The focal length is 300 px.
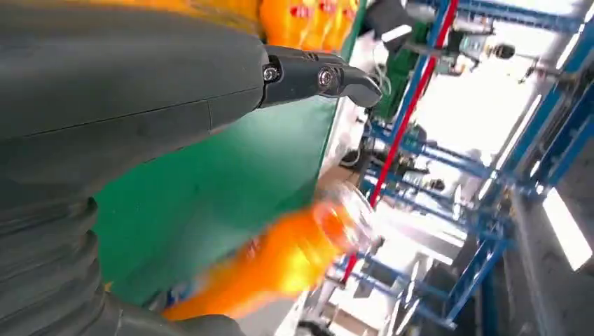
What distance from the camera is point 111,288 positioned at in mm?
396

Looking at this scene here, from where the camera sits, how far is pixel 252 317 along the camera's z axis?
162.2 centimetres

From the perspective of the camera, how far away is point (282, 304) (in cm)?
174.2

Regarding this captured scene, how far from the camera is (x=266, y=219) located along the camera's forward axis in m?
0.798

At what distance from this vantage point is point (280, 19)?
1.404 feet

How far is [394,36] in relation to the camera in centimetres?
90.7

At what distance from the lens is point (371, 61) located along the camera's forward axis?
1.067 m

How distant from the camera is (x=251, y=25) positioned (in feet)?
1.435

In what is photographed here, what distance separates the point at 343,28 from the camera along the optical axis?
55.3 centimetres
